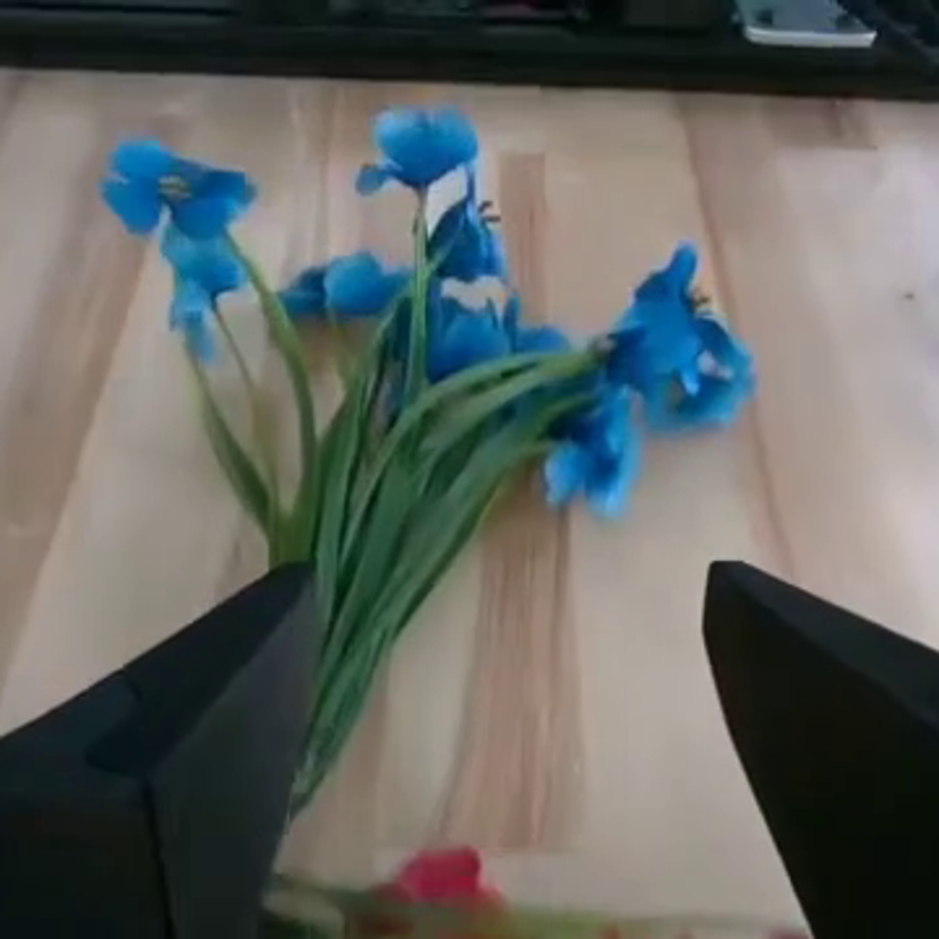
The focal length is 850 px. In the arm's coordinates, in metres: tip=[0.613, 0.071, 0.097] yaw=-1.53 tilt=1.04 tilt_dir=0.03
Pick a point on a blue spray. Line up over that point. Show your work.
Blue spray: at (434, 340)
Going straight down, the gripper lands at: (497, 812)
Error right in the picture ≈ -0.015 m
Error up in the picture ≈ 0.116 m
Picture right, in the arm's axes = (cos(yaw), sin(yaw)) = (cos(-1.53), sin(-1.53)) = (0.041, -0.999)
Picture up, in the arm's axes = (-sin(yaw), cos(yaw)) = (0.999, 0.041)
Move = error right * picture right + error up * picture up = -0.015 * (0.041, -0.999) + 0.116 * (0.999, 0.041) = (0.115, 0.020) m
New position = tip + move = (0.613, 0.071) + (0.115, 0.020) = (0.728, 0.091) m
Length of the move = sqrt(0.115^2 + 0.020^2) = 0.117 m
Lined up before moving (within 0.02 m)? 0.117 >= 0.02, so no
